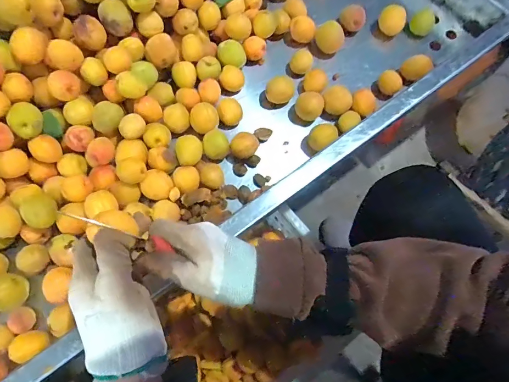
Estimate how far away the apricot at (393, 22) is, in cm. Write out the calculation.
Endpoints: (391, 4), (391, 37)
True size ≈ 5.4 cm
Size in the image = 37 - 4 = 33 px
Focal length ≈ 340 px
Depth = focal length × true size / size in the image = 340 × 5.4 / 33 = 55.6 cm
